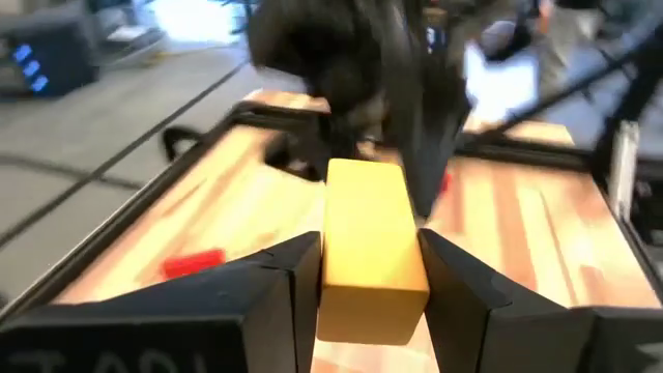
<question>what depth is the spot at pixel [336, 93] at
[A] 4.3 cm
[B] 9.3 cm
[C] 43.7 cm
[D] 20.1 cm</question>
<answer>D</answer>
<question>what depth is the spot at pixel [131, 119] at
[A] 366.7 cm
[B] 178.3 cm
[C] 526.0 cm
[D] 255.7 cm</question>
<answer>D</answer>
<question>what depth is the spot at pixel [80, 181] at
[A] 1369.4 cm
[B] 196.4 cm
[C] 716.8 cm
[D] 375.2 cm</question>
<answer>B</answer>
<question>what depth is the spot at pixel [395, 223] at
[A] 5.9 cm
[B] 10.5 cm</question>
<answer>B</answer>
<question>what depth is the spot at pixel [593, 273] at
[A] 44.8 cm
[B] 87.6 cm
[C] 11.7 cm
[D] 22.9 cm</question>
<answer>A</answer>
